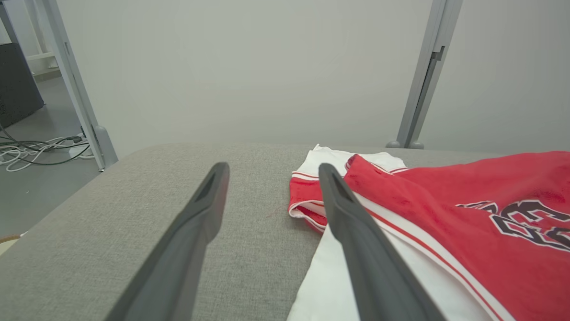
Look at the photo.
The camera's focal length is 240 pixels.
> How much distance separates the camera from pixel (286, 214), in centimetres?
26.1 centimetres
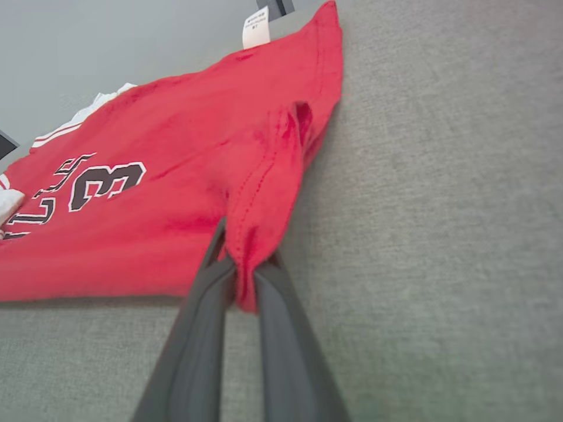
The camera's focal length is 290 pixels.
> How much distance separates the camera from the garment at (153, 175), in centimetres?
18.9 centimetres
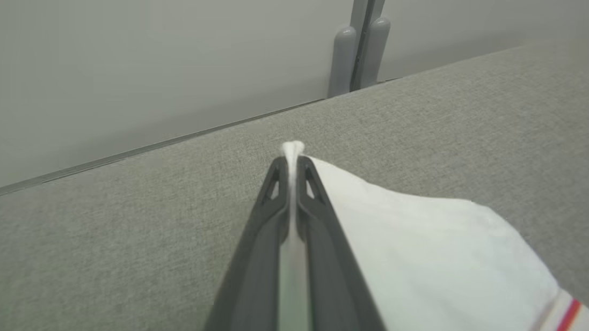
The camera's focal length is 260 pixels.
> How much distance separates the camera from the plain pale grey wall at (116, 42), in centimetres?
32.4 centimetres
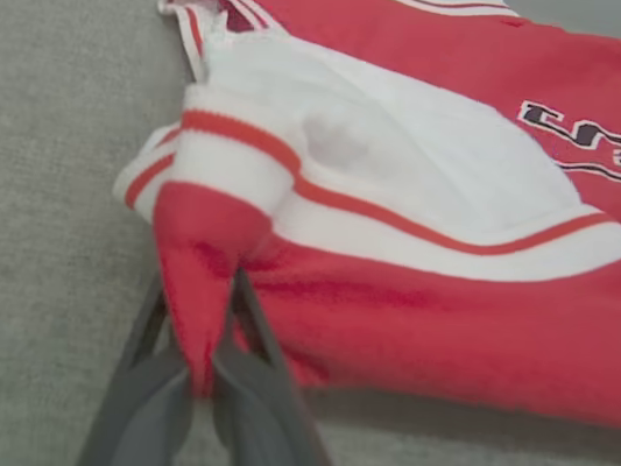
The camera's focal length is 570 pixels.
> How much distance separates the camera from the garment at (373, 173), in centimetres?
16.4 centimetres
